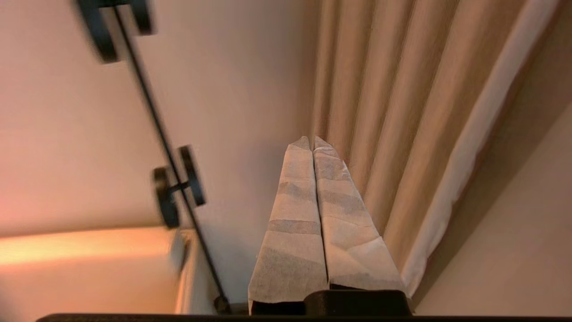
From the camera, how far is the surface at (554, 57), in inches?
approximately 11.3in
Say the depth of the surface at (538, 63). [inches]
approximately 11.7in
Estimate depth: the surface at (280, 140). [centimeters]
approximately 87.6cm
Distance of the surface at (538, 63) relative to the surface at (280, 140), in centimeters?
approximately 64.3cm
